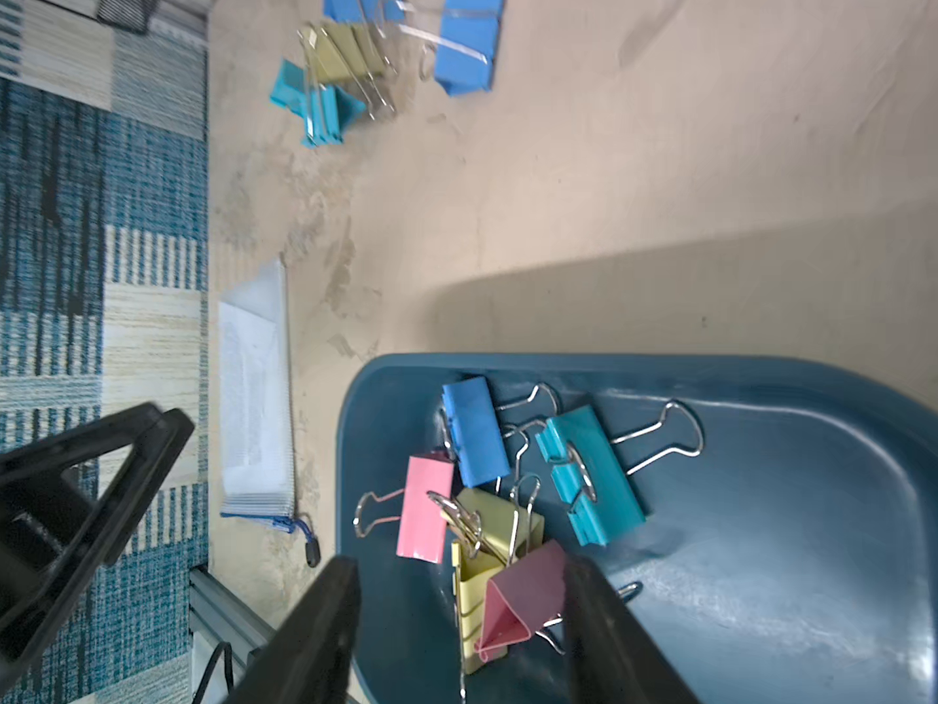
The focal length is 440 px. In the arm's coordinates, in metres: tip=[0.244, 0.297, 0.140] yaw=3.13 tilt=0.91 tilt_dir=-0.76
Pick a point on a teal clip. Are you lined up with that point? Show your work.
Teal clip: pixel (591, 484)
Going straight down, the gripper lands at: (668, 489)
Gap right in the image ≈ -0.022 m
Gap up in the image ≈ 0.002 m
Image right, in the arm's axes = (cos(yaw), sin(yaw)) = (cos(3.13), sin(3.13)) = (-1.000, 0.012)
Image up, in the arm's axes = (-sin(yaw), cos(yaw)) = (-0.012, -1.000)
Move = gap right · image right + gap up · image up = -0.022 · (-1.000, 0.012) + 0.002 · (-0.012, -1.000) = (0.022, -0.002) m
Target = tip + move = (0.244, 0.297) + (0.022, -0.002) = (0.266, 0.295) m
Length of the move = √(0.022² + (-0.002)²) = 0.022 m
Lined up (within 0.02 m)? 0.022 ≥ 0.02, so no
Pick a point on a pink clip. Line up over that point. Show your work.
Pink clip: pixel (525, 588)
Going straight down, the gripper lands at: (668, 489)
Gap right in the image ≈ -0.047 m
Gap up in the image ≈ -0.040 m
Image right, in the arm's axes = (cos(yaw), sin(yaw)) = (cos(3.13), sin(3.13)) = (-1.000, 0.012)
Image up, in the arm's axes = (-sin(yaw), cos(yaw)) = (-0.012, -1.000)
Move = gap right · image right + gap up · image up = -0.047 · (-1.000, 0.012) + (-0.040) · (-0.012, -1.000) = (0.047, 0.039) m
Target = tip + move = (0.244, 0.297) + (0.047, 0.039) = (0.291, 0.336) m
Length of the move = √(0.047² + 0.039²) = 0.061 m
Lined up to begin with (within 0.02 m)? 0.061 ≥ 0.02, so no
